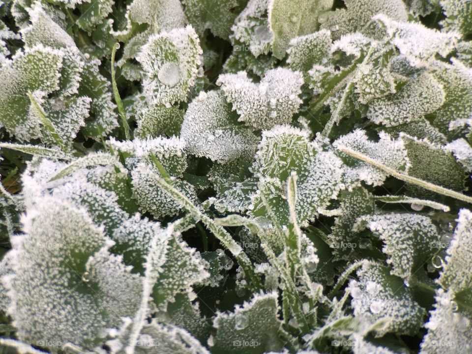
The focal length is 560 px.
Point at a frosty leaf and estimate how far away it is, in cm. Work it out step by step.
Position in the image: (64, 278)
Edges: (44, 198), (80, 344)
Apparent span = √((80 − 44)² + (344 − 198)²) = 150 px
Real span ≈ 3.6 cm
Depth = focal length × real span ÷ apparent span = 560 × 3.6 ÷ 150 = 13.4 cm
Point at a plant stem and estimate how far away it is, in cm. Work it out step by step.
Position in the image: (118, 97)
Edges: (113, 45), (127, 139)
Apparent span = √((127 − 113)² + (139 − 45)²) = 95 px
Real span ≈ 2.9 cm
Depth = focal length × real span ÷ apparent span = 560 × 2.9 ÷ 95 = 17.1 cm
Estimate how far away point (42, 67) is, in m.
0.167
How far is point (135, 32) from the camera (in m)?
0.188
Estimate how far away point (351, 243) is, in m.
0.160
